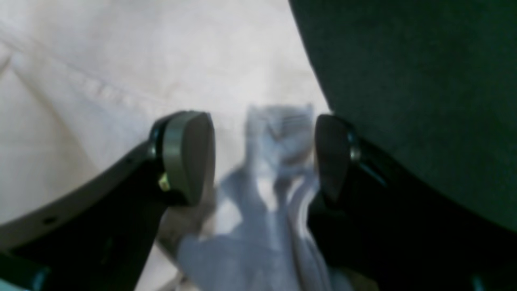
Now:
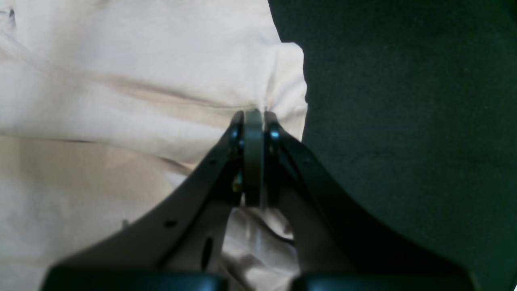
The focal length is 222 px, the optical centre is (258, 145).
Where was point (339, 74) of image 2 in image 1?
[363, 43]
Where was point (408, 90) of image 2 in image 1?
[458, 56]
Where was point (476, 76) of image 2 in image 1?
out of view
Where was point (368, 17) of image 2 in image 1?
out of view
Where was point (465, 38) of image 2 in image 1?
out of view
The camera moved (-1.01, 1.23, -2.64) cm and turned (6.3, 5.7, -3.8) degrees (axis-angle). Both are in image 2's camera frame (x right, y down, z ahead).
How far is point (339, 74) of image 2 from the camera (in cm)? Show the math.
Same point in image 1: (363, 43)
Lens distortion: small
Without the rotation = (363, 43) rotated by (-6.3, -5.7, 3.8) degrees = (339, 80)
Disparity in y = 80 − 74 = 6 px, too small to triangulate
Estimated depth ≈ 15.6 cm
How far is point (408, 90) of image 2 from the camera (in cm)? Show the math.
Same point in image 1: (458, 56)
Lens distortion: small
Without the rotation = (458, 56) rotated by (-6.3, -5.7, 3.8) degrees = (420, 100)
Disparity in x = 420 − 408 = 12 px
Pixels from centre = 420 − 258 = 162 px
Depth = (focal length × move right − pixels from centre × move ahead) ÷ disparity = (222 × (-1.01) − 162 × (-2.64)) ÷ 12 = (-224.22 − (-427.68)) ÷ 12 = 203.46 ÷ 12 = 17.0 cm
